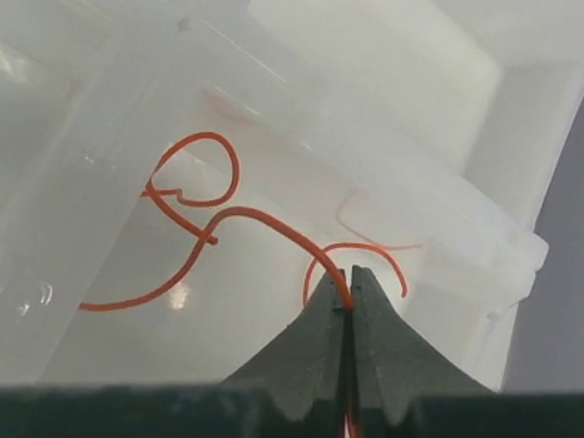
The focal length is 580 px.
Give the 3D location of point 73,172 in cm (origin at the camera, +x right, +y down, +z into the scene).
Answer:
(-4.8, -1.0, 13.3)

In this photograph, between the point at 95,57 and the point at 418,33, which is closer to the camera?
the point at 95,57

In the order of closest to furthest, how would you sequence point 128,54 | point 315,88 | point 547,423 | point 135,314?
1. point 547,423
2. point 128,54
3. point 315,88
4. point 135,314

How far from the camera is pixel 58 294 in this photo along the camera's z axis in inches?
5.22

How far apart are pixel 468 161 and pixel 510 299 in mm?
96

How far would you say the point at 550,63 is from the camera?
0.268m

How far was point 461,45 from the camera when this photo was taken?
0.912 ft

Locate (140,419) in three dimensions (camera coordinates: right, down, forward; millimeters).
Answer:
(-9, 11, 34)

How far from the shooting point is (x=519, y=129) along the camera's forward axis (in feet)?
0.876

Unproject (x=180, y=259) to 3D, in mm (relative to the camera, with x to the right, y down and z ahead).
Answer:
(-41, 15, 221)

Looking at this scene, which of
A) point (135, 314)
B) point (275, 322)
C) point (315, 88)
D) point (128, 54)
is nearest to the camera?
point (128, 54)

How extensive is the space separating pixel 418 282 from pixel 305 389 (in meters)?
0.192

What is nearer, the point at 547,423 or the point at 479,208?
the point at 547,423

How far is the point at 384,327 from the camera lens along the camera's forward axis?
0.339ft

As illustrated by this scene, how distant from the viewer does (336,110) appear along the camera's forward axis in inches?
6.33

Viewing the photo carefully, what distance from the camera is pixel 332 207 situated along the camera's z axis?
0.205m

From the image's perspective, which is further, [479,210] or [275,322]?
[275,322]

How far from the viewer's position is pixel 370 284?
0.134 m

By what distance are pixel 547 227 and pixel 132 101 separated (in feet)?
1.003

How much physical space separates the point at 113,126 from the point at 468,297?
0.165 m

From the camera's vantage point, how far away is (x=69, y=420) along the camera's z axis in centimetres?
3.4

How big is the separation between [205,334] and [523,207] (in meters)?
0.144

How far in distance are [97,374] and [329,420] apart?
0.168 metres
